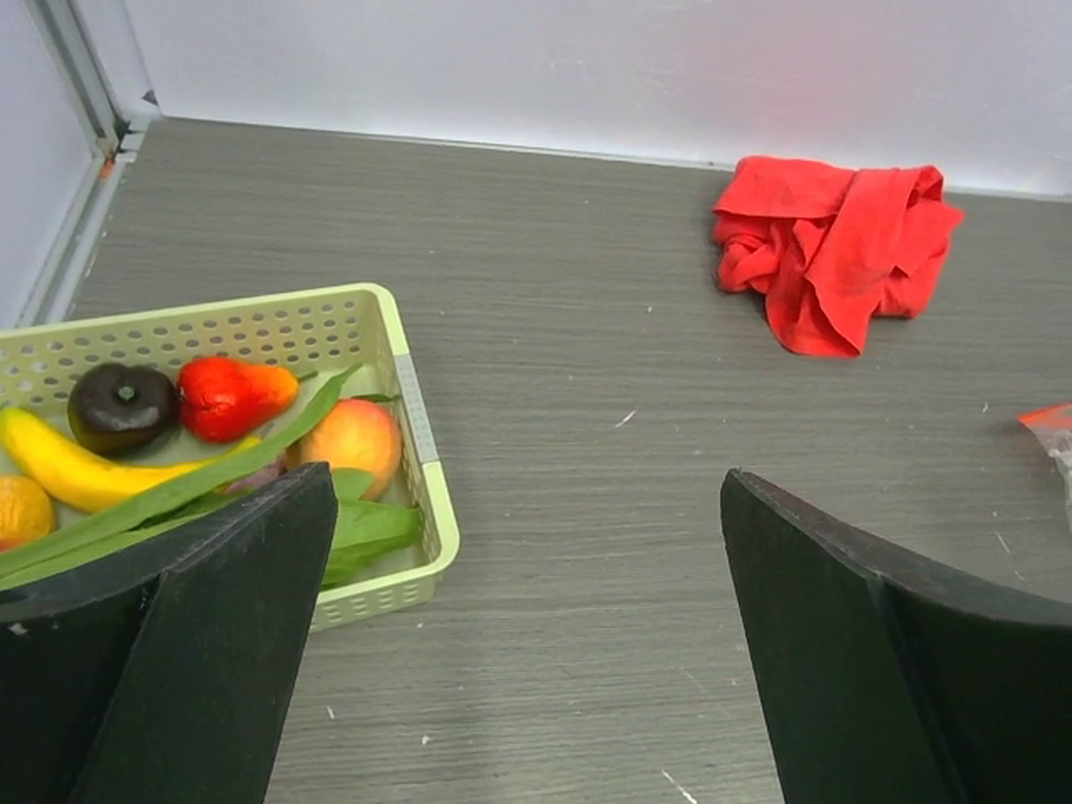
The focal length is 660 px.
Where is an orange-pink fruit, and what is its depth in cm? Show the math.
Location: (359, 436)
Edge pixels: (315, 427), (400, 463)
Span in the image = √((400 - 315)² + (463 - 427)²) = 92 px
Actual span ≈ 5.6 cm
Depth = focal length × actual span / span in the image = 660 × 5.6 / 92 = 40.2 cm
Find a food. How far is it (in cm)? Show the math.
Location: (121, 406)
Edge pixels: (123, 365), (123, 453)
Span in the image = 453 - 365 = 88 px
Actual span ≈ 5.5 cm
Depth = focal length × actual span / span in the image = 660 × 5.5 / 88 = 41.2 cm
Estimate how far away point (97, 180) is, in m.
0.598
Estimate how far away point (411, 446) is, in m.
0.401
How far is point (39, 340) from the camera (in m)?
0.390
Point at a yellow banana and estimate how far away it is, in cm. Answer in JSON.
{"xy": [87, 481], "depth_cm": 38.7}
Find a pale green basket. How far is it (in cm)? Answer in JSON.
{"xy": [332, 327], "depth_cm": 46.0}
